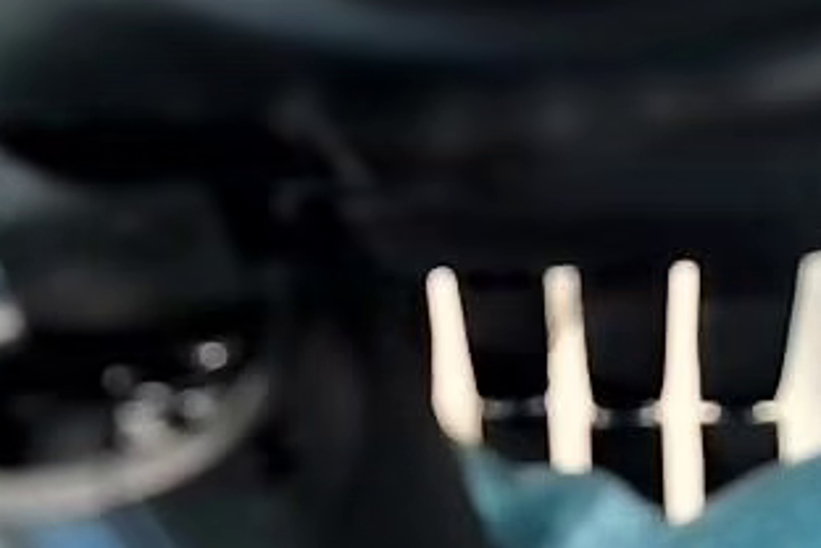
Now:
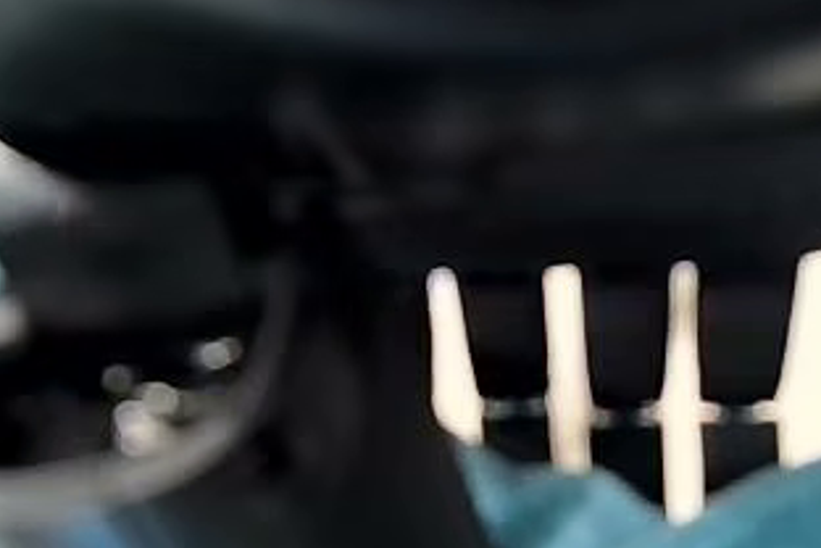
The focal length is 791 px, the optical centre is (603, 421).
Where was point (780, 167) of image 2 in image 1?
on the gripper
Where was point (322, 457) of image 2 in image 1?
on the gripper
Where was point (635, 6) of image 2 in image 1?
on the gripper
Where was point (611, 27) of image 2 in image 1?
on the gripper
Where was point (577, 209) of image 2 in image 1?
on the gripper
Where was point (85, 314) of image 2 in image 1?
on the gripper
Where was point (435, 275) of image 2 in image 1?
on the gripper
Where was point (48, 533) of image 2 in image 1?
on the gripper
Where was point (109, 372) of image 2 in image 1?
on the gripper
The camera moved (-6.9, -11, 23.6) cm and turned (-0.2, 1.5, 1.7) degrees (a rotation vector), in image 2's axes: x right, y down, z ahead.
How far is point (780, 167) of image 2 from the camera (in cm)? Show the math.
In image 1: it moves with the camera, so can't triangulate
Depth by eye ≈ 5.8 cm
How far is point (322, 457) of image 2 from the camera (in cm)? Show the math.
In image 1: it moves with the camera, so can't triangulate
Depth by eye ≈ 5.8 cm
